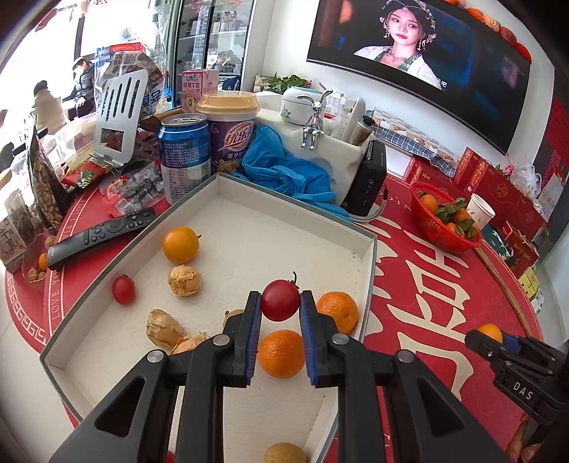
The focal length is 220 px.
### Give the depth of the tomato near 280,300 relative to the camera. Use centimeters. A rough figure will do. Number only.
11

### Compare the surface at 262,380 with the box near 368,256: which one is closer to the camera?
surface at 262,380

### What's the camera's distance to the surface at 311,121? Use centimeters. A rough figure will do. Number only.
24

